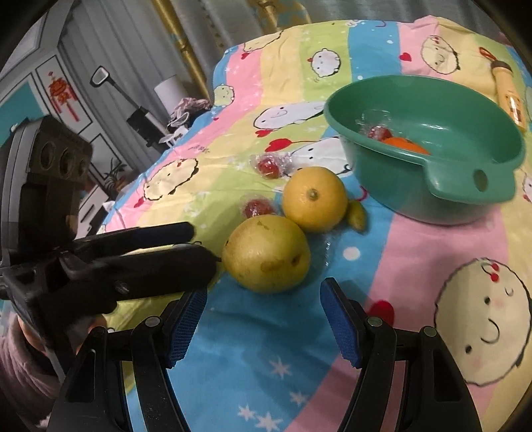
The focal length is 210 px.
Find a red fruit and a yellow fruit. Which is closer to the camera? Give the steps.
Red fruit: pixel (257, 207), depth ≈ 18.8 cm
Yellow fruit: pixel (266, 254), depth ≈ 11.6 cm
Depths: 11.6 < 18.8
Closer to the camera: yellow fruit
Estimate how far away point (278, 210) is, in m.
0.189
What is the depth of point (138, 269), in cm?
6.2
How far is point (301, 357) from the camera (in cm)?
10.5
